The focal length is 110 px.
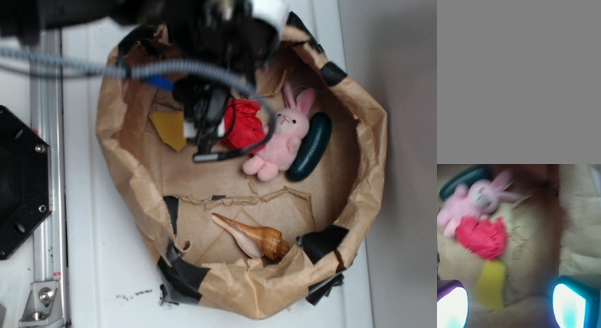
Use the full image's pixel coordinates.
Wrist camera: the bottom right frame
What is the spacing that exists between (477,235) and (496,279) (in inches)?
2.14

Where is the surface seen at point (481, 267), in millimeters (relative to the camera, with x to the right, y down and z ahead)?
(-50, 29, 146)

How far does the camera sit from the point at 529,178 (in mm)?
149

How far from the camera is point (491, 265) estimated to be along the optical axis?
0.12 metres

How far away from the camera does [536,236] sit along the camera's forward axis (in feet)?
0.52

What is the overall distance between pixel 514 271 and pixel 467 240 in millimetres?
79

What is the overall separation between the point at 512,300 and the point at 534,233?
0.318ft

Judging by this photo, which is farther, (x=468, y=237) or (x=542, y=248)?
(x=542, y=248)

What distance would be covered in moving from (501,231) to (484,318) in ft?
0.41

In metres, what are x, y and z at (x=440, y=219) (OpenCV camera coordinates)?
(-0.087, -0.029, 0.114)

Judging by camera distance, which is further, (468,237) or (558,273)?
(558,273)

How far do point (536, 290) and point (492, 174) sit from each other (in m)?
0.16

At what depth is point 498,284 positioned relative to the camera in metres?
0.12

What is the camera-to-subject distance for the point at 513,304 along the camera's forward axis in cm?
15.5

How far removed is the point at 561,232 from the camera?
0.16 meters

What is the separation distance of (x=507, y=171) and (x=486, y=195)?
0.04 meters

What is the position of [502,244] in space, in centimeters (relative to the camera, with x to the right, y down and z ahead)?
(-1.6, -0.1, 11.1)

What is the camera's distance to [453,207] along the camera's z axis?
0.371 ft

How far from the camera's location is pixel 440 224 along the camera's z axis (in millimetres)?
115

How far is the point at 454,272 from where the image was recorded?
0.14 m
